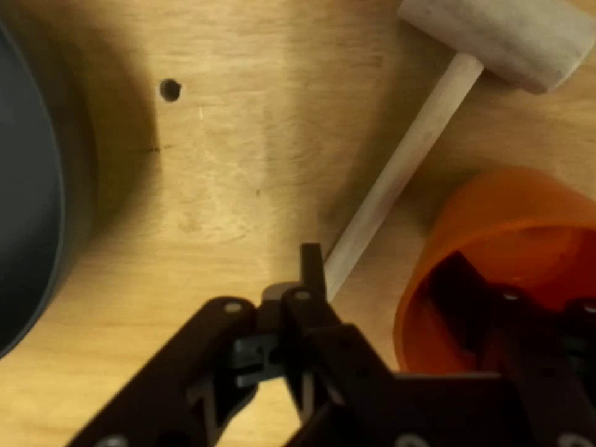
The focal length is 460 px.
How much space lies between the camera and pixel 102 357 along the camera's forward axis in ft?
0.823

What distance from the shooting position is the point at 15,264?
22.1cm

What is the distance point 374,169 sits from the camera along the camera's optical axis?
0.207 meters

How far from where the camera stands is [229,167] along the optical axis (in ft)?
0.701

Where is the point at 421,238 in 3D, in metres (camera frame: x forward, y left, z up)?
(0.215, -0.058, -0.007)

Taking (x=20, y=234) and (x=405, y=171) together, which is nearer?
(x=405, y=171)

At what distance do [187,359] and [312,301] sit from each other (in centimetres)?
3.8

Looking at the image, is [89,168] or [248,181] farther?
[248,181]

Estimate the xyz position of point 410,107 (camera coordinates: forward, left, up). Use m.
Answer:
(0.197, -0.049, 0.050)

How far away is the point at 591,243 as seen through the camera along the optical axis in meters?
0.182

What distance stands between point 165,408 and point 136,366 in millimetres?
184

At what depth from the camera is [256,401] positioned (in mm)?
250

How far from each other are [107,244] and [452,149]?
17.2cm

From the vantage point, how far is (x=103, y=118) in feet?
0.689

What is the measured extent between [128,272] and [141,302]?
1.8 cm

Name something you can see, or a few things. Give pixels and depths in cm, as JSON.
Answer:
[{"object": "mallet", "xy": [458, 78], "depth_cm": 18.1}]

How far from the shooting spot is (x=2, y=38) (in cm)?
19.9

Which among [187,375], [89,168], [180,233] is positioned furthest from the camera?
[180,233]
